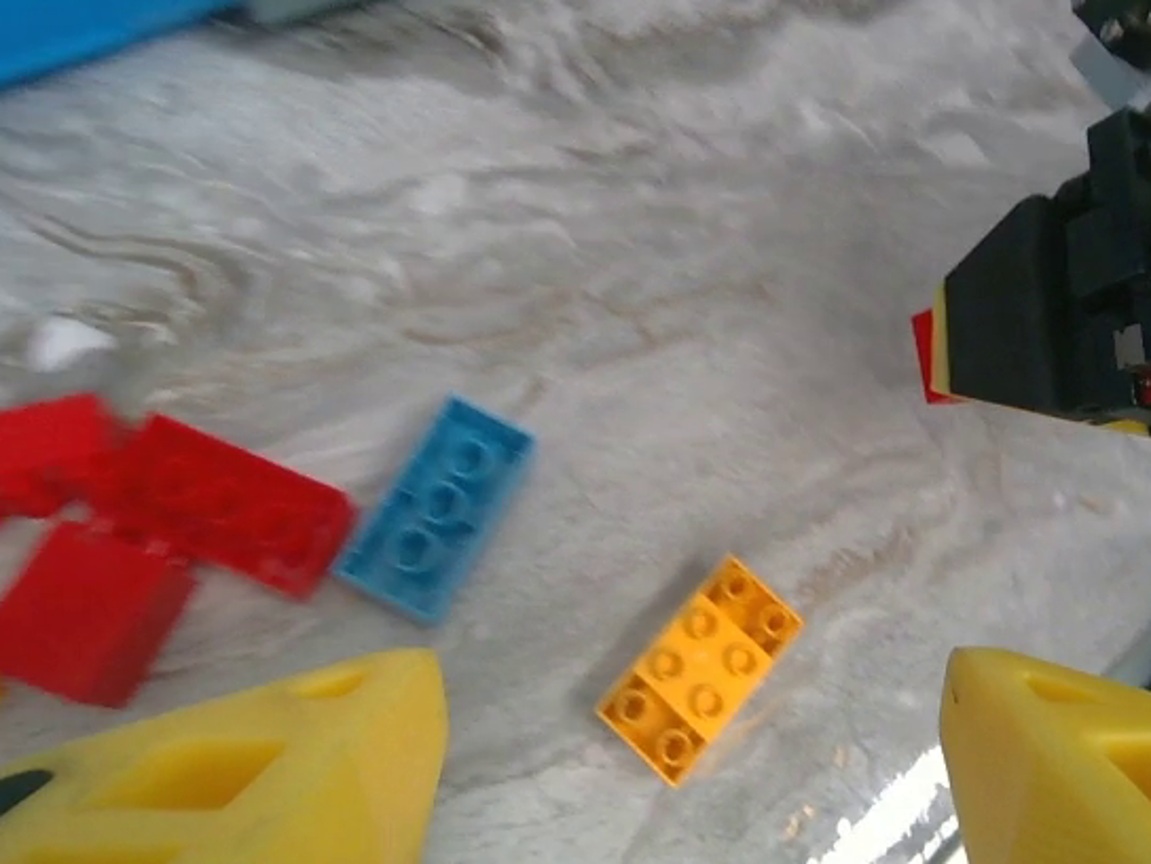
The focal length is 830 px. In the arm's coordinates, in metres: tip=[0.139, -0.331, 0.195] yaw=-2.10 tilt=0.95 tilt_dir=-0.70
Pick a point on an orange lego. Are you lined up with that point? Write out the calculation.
Orange lego: pixel (699, 666)
Going straight down, the gripper lands at: (555, 770)
Error right in the image ≈ 0.039 m
Error up in the image ≈ 0.029 m
Image right, in the arm's axes = (cos(yaw), sin(yaw)) = (cos(-2.10), sin(-2.10)) = (-0.505, -0.863)
Image up, in the arm's axes = (-sin(yaw), cos(yaw)) = (0.863, -0.505)
Move = error right × image right + error up × image up = 0.039 × (-0.505, -0.863) + 0.029 × (0.863, -0.505) = (0.005, -0.048) m
Target = tip + move = (0.139, -0.331) + (0.005, -0.048) = (0.144, -0.379) m
Length of the move = √(0.005² + (-0.048)²) = 0.048 m
Lined up (within 0.02 m)? 0.048 ≥ 0.02, so no
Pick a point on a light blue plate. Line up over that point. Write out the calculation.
Light blue plate: pixel (434, 509)
Going straight down, the gripper lands at: (555, 770)
Error right in the image ≈ -0.043 m
Error up in the image ≈ 0.070 m
Image right, in the arm's axes = (cos(yaw), sin(yaw)) = (cos(-2.10), sin(-2.10)) = (-0.505, -0.863)
Image up, in the arm's axes = (-sin(yaw), cos(yaw)) = (0.863, -0.505)
Move = error right × image right + error up × image up = -0.043 × (-0.505, -0.863) + 0.070 × (0.863, -0.505) = (0.082, 0.002) m
Target = tip + move = (0.139, -0.331) + (0.082, 0.002) = (0.221, -0.329) m
Length of the move = √(0.082² + 0.002²) = 0.082 m
Lined up before moving (within 0.02 m)? 0.082 ≥ 0.02, so no
